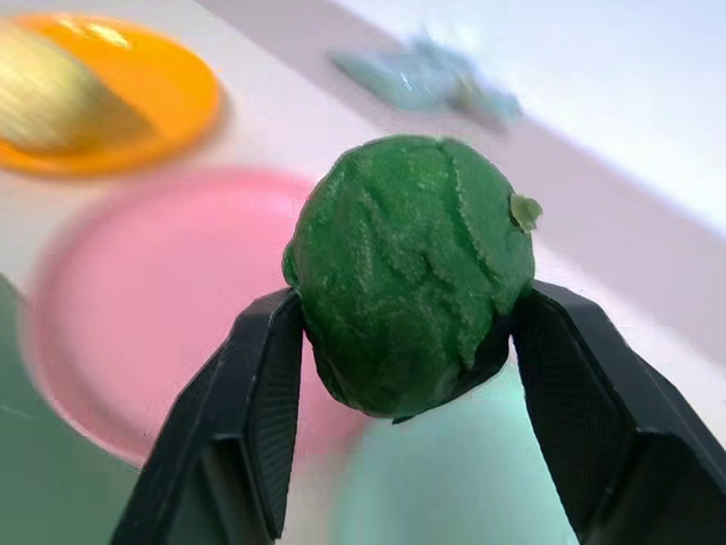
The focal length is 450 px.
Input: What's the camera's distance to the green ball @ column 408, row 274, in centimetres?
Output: 7.7 cm, roughly.
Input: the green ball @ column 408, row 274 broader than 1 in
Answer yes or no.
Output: Yes.
